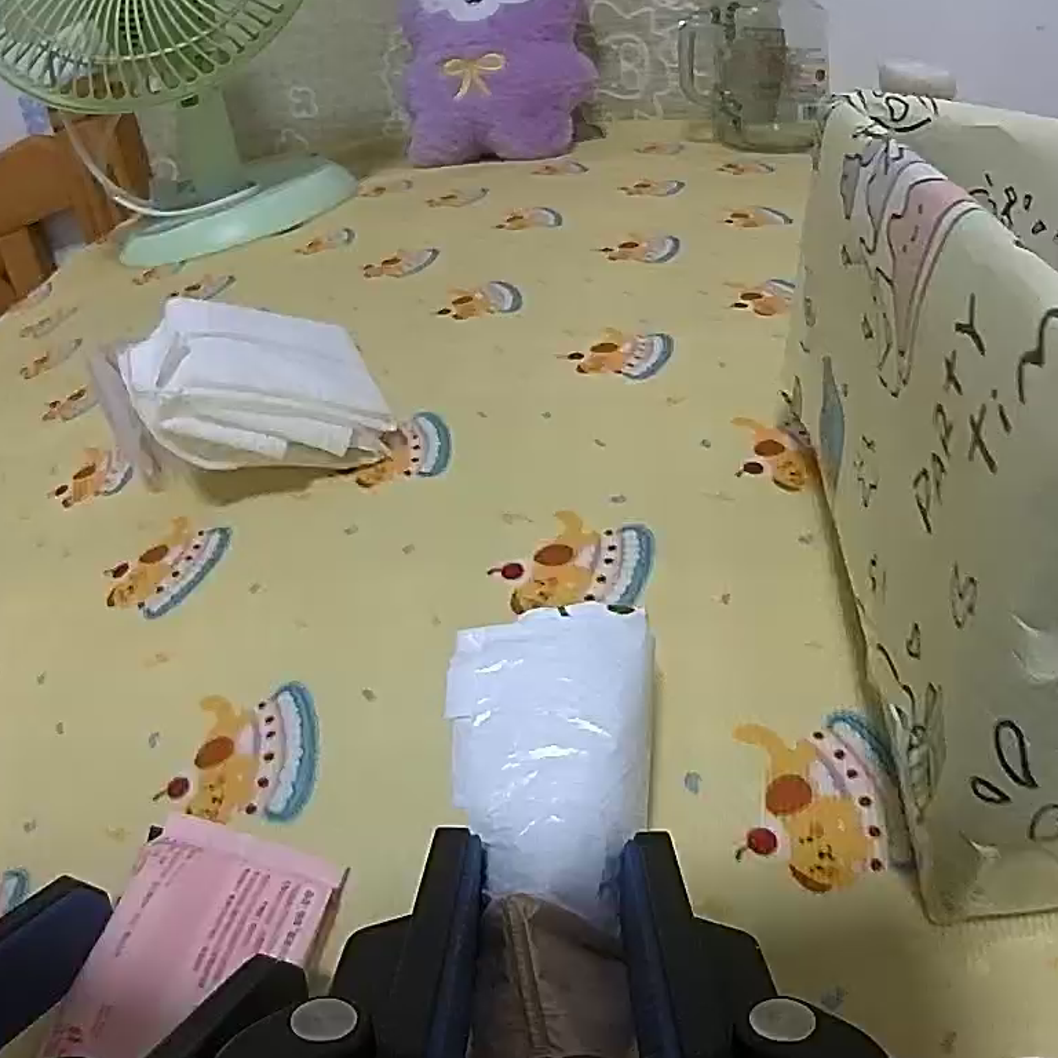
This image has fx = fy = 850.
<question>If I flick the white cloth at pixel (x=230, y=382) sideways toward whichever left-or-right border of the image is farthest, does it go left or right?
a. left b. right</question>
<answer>b</answer>
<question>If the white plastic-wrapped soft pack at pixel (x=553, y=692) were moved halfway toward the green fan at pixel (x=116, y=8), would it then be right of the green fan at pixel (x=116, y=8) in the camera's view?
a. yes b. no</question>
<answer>a</answer>
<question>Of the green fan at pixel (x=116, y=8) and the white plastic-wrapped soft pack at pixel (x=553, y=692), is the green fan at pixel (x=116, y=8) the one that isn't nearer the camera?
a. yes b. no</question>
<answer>a</answer>
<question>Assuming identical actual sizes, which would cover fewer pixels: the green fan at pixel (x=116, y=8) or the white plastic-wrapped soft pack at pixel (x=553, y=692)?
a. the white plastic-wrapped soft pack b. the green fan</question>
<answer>b</answer>
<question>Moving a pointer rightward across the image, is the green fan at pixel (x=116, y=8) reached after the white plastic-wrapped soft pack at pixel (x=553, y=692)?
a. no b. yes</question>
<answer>a</answer>
